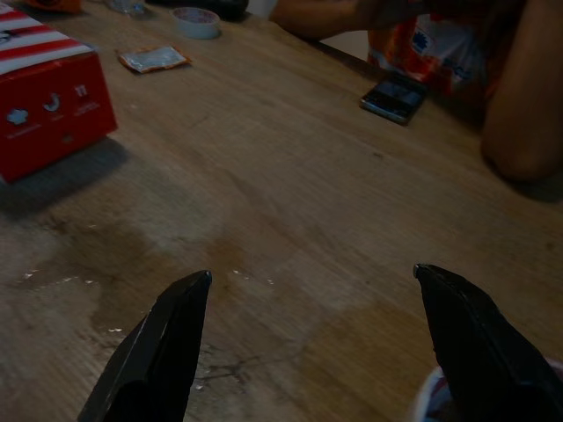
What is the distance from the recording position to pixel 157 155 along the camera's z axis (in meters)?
0.377

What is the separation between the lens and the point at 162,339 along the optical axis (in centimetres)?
7.5

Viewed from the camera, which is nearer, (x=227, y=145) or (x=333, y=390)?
(x=333, y=390)

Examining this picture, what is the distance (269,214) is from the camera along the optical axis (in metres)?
0.342

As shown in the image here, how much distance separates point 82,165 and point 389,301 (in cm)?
31.1

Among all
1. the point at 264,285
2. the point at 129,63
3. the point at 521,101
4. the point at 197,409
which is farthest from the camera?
the point at 129,63

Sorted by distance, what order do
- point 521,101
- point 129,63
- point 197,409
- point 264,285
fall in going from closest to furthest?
point 197,409 → point 264,285 → point 521,101 → point 129,63

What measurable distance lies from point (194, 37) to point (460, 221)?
1.686 ft

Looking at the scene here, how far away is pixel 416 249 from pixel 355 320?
0.103 meters

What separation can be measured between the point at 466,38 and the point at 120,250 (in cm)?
58.5

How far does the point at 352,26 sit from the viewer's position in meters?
0.608

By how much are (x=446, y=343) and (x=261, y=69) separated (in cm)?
53.8

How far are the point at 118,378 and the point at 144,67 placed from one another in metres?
0.514

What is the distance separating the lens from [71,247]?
28.4cm

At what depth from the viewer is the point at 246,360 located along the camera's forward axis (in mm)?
237

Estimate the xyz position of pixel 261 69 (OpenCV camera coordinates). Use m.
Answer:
(-0.032, -0.217, 0.564)

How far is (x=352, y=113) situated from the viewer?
0.499m

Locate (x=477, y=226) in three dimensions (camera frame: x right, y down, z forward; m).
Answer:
(0.197, 0.020, 0.361)

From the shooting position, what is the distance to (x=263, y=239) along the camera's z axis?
1.046ft

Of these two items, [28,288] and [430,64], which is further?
[430,64]

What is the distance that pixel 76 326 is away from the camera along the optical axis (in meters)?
0.243

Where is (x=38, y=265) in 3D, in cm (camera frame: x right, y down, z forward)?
(-18.4, 4.5, 26.9)
